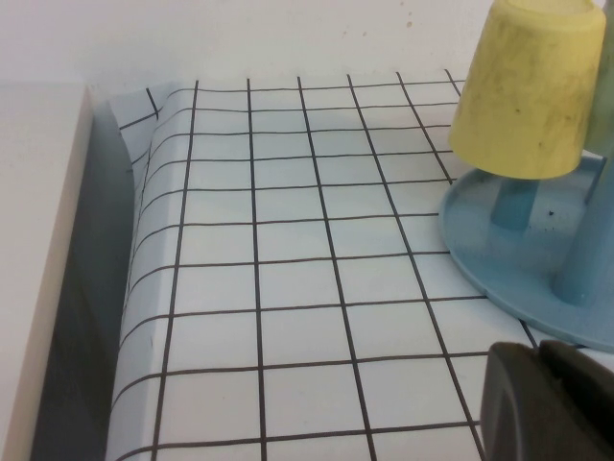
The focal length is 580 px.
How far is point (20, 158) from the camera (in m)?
0.470
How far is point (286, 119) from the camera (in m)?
0.514
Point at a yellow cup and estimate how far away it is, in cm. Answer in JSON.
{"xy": [530, 86], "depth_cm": 30.8}
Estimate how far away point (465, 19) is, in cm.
56.8
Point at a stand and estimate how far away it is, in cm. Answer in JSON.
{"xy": [508, 260], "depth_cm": 36.6}
